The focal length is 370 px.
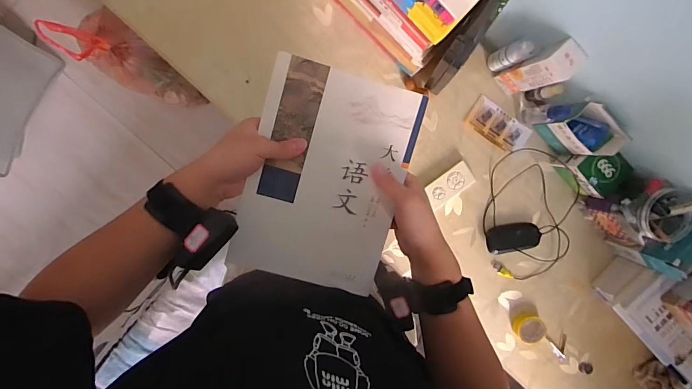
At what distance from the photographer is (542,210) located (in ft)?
2.48

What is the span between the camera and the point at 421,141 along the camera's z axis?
0.71 meters

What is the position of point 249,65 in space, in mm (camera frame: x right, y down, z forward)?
(-172, -231, 667)

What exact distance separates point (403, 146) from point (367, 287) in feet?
0.60

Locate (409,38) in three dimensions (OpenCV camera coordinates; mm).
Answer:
(100, -247, 592)

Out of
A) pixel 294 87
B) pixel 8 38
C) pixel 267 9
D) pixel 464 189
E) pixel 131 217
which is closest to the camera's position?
pixel 131 217

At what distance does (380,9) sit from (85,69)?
1.20 meters

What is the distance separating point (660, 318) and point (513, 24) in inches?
23.90

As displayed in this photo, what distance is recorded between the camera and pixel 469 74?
27.65 inches

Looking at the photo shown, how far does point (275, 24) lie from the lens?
2.157 feet

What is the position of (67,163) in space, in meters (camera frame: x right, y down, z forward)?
(-0.939, -0.103, 1.259)

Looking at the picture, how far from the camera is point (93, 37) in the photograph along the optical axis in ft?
3.15

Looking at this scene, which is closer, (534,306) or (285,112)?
(285,112)

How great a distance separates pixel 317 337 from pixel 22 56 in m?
1.35

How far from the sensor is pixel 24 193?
1211mm

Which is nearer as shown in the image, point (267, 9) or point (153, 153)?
point (267, 9)

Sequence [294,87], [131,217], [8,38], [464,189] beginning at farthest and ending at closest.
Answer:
[8,38] → [464,189] → [294,87] → [131,217]

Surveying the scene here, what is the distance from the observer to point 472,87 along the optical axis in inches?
27.94

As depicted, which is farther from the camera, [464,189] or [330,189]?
[464,189]

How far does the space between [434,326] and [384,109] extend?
0.892 feet

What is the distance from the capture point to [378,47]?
680 millimetres

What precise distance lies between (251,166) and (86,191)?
1160 millimetres

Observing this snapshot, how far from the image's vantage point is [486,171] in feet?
2.44
